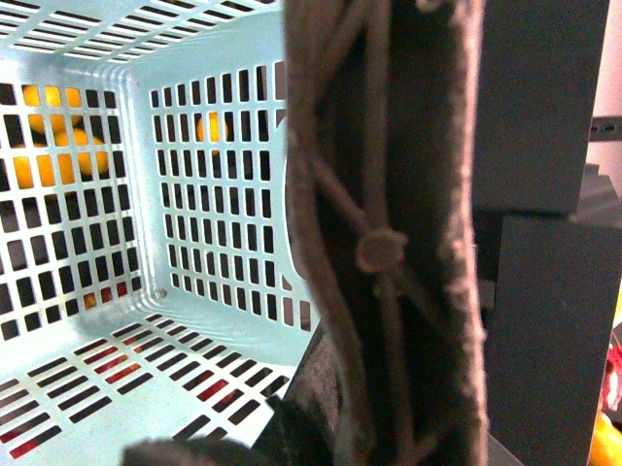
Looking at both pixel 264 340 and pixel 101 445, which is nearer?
pixel 101 445

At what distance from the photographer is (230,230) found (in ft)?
1.04

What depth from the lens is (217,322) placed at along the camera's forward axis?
0.33 m

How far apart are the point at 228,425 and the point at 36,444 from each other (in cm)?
11.0

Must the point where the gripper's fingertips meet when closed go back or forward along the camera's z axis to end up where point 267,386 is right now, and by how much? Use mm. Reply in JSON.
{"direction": "forward", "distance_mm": 164}

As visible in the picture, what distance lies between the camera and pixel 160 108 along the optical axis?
31.2cm

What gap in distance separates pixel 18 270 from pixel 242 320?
0.17 m

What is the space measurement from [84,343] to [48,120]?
17.3 cm

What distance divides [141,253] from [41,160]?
0.11 meters

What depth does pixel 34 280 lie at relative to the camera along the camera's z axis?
0.29 meters

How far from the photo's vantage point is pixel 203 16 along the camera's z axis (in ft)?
0.69

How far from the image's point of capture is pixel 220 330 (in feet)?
1.05

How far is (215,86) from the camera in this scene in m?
0.29

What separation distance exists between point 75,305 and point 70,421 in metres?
0.11

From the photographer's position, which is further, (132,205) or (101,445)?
(132,205)

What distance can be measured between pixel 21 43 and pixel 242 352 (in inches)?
9.98

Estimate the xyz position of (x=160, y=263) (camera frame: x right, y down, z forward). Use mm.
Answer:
(-139, 24, 360)

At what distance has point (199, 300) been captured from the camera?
350mm

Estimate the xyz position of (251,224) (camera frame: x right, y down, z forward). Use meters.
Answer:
(-0.047, -0.011, 0.307)

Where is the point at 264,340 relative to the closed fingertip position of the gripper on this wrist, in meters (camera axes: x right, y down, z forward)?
(-0.047, 0.063, 0.207)

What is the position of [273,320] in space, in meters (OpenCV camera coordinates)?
(-0.030, 0.067, 0.316)

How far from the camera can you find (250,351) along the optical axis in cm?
30.0

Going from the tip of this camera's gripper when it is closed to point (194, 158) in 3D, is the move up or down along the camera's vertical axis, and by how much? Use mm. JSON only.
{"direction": "up", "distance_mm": 83}

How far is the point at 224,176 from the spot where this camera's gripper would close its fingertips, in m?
0.23
